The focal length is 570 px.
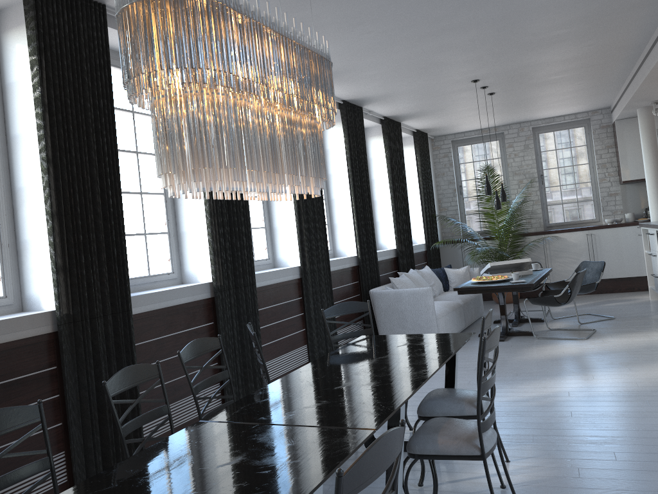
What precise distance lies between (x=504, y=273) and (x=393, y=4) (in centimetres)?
437

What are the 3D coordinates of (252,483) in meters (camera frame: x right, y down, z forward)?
(-0.25, 0.85, 1.87)

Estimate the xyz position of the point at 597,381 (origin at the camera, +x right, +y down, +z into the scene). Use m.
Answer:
(2.32, 1.36, 4.92)

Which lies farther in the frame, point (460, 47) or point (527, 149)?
point (527, 149)

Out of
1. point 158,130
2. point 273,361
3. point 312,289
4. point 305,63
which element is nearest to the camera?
point 158,130

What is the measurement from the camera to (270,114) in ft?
7.73

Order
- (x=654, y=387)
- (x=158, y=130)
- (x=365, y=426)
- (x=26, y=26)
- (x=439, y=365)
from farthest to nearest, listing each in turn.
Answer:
1. (x=654, y=387)
2. (x=26, y=26)
3. (x=439, y=365)
4. (x=365, y=426)
5. (x=158, y=130)

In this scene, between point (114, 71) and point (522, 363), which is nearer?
point (114, 71)

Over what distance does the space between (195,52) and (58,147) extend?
2.11 metres

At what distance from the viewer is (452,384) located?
3666mm

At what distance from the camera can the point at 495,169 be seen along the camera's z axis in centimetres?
1074

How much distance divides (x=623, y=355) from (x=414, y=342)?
9.78 ft

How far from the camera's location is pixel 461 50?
6.04 m

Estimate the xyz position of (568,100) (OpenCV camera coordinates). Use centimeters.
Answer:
(390, -202, 928)

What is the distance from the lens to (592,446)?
3574 mm

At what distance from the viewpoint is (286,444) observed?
2201mm

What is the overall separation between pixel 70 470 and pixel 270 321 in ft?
8.03

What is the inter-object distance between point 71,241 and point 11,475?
5.66ft

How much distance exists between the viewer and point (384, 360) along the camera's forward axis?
11.4 ft

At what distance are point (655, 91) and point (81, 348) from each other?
25.5 feet

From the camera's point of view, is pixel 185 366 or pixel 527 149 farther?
pixel 527 149

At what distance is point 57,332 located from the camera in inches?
140

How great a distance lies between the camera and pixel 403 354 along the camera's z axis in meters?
3.58
